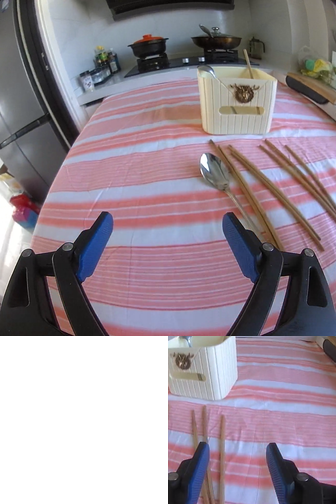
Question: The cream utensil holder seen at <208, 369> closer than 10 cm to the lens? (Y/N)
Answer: N

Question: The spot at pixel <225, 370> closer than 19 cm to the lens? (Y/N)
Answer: N

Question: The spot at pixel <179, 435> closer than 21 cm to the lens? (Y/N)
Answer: N

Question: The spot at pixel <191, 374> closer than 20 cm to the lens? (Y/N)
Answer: N

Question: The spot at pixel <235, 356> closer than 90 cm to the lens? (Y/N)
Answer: Y

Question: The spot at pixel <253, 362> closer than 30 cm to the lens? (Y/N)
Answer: N

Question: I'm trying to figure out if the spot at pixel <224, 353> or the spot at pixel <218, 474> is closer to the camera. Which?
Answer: spot at pixel <218, 474>

